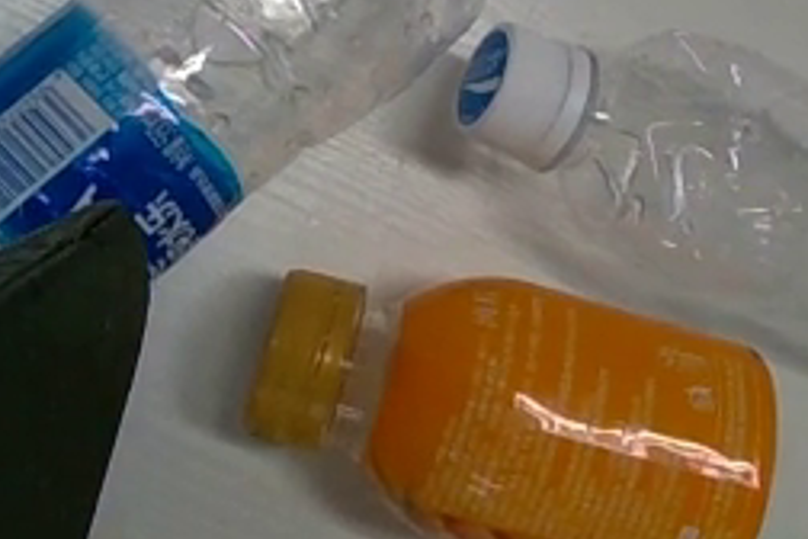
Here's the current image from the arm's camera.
**If a short strip of tape had to go all the way around its width, which is it more likely to reach around, the bottle at (546,428) or the white cap at (527,91)?**
the white cap

**If a lidar swept both from the same distance, which of the white cap at (527,91) or the bottle at (546,428) would it hit with fewer beams?**
the white cap

**If this photo were rotated 180 degrees, which would then sit nearer the top edge, the bottle at (546,428) or the white cap at (527,91)?**
the bottle

